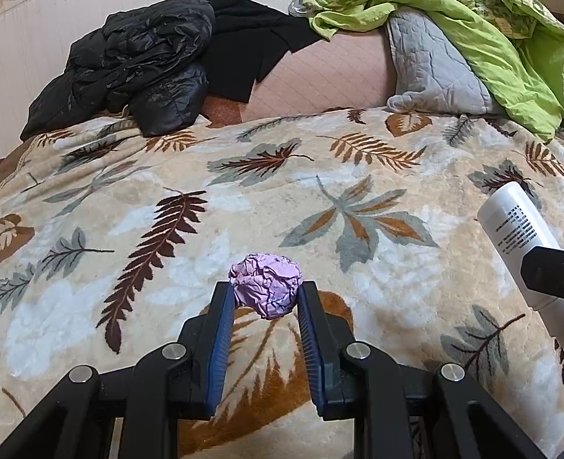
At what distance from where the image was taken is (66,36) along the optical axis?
64.6 centimetres

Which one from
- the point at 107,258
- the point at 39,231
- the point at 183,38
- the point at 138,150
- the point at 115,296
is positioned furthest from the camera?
the point at 183,38

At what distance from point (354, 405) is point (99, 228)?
318mm

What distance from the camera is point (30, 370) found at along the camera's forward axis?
162mm

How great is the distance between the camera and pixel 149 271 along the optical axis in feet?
0.875

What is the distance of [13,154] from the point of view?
0.510m

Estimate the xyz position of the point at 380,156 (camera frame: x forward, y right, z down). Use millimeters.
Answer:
(431, 144, -105)

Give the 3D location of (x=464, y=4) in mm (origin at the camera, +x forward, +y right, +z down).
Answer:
(573, 508, -592)

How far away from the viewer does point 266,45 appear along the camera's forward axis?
2.063ft

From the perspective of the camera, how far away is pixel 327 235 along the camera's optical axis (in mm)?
301

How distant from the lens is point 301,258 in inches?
10.86

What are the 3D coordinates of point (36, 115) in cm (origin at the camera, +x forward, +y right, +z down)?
(56.3, -60.8, -27.3)

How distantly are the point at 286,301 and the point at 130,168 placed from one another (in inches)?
16.72

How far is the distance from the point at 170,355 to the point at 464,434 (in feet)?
0.250

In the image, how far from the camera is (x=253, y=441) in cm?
14.5

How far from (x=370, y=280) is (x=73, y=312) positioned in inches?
9.83

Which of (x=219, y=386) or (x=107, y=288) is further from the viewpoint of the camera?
(x=107, y=288)

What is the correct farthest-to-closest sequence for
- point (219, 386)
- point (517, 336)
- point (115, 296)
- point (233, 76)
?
point (233, 76) → point (115, 296) → point (517, 336) → point (219, 386)

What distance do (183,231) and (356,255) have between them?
0.175m

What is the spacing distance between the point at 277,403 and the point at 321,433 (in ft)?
0.105

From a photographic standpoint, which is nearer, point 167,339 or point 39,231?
point 167,339

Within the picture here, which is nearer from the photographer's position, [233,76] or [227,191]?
[227,191]

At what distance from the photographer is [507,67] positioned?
53.8 cm
